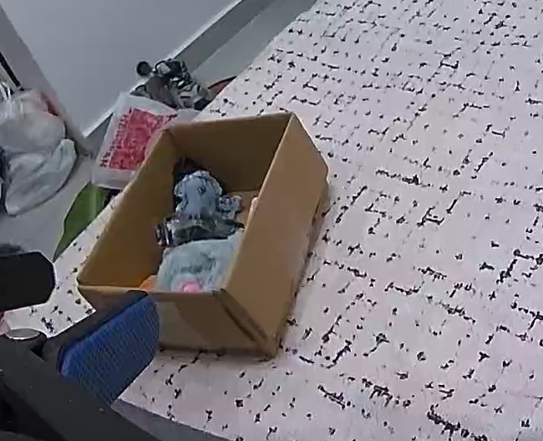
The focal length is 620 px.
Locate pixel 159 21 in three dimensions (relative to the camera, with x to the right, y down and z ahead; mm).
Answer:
(-331, -563, 1718)

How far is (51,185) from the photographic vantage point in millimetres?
1630

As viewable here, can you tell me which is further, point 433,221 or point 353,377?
point 433,221

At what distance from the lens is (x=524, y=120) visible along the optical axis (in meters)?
0.54

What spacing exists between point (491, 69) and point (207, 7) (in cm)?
137.1

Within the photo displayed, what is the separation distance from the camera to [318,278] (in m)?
0.53

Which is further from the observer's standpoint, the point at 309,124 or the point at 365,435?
the point at 309,124

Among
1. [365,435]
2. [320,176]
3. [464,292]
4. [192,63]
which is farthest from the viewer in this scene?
[192,63]

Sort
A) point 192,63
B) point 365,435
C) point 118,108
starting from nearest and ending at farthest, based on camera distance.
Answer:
point 365,435 → point 118,108 → point 192,63

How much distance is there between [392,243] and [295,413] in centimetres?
16.9

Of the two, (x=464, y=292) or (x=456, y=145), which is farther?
(x=456, y=145)

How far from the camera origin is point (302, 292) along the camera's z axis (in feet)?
1.74

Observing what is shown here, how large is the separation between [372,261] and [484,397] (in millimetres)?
166

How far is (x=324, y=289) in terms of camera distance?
1.714 feet

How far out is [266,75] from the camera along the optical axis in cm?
77.6

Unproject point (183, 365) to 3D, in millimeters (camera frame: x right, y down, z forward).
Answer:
(-77, 125, 526)

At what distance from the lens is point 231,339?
0.48 meters

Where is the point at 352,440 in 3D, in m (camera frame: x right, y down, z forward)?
(0.052, 0.153, 0.412)

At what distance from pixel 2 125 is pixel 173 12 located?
0.59m

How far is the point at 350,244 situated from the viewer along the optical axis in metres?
0.55

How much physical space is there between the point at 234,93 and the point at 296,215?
299 millimetres

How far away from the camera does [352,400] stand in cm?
42.5

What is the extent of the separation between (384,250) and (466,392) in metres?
0.16
